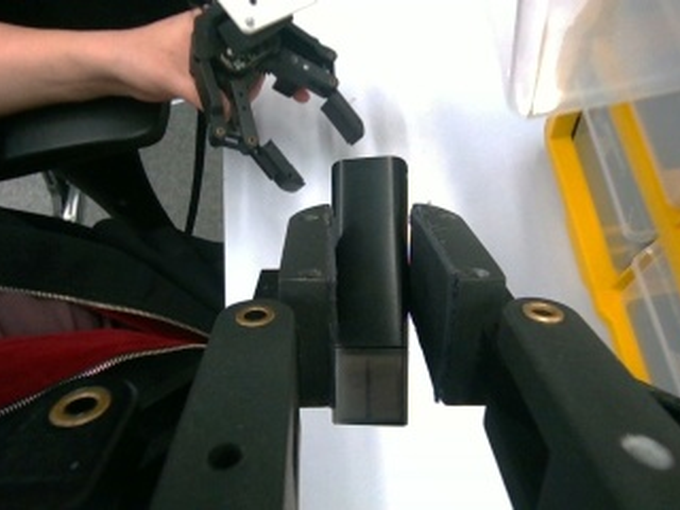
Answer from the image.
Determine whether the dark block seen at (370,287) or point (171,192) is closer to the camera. dark block seen at (370,287)
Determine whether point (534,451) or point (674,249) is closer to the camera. point (534,451)
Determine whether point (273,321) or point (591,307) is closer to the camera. point (273,321)
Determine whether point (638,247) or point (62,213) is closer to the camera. point (638,247)
